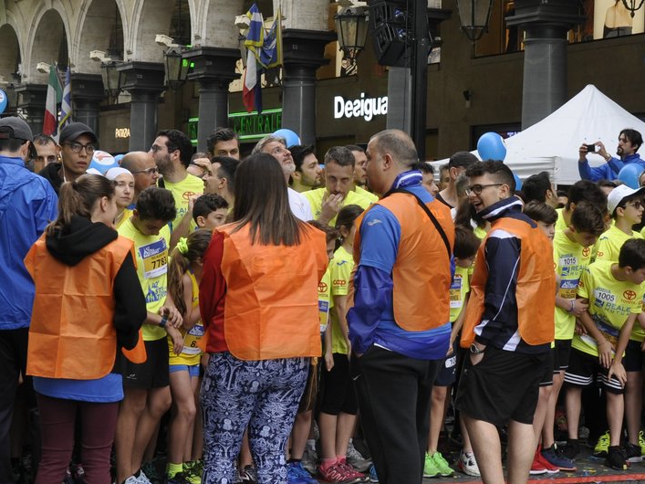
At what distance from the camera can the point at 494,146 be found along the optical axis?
41.2 feet

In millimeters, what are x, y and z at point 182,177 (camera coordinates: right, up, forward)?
(-947, 435, 8893)

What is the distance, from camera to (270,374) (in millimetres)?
6229

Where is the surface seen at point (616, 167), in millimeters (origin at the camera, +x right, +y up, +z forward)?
(3075, 778, 13652)

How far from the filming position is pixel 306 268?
247 inches

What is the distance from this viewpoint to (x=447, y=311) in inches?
272

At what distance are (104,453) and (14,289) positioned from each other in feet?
3.99

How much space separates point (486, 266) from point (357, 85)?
20762 millimetres

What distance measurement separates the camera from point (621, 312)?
370 inches

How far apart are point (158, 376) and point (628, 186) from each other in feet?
17.1

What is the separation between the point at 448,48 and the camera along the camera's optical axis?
26325 mm

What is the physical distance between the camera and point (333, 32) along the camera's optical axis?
26.7m

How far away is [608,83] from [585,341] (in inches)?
530

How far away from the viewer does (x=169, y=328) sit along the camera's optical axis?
763cm

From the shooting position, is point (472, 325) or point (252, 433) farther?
point (472, 325)

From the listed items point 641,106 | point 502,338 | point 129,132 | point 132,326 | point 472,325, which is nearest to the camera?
point 132,326

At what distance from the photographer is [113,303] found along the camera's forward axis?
20.0ft

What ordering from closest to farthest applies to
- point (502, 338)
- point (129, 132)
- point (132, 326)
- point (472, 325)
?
point (132, 326) → point (502, 338) → point (472, 325) → point (129, 132)

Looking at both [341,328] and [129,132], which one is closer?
[341,328]

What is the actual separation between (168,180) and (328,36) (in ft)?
47.1

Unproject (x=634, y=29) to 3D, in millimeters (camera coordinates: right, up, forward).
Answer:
(5204, 3537, 21683)

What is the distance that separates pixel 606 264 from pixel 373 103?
17.2 m
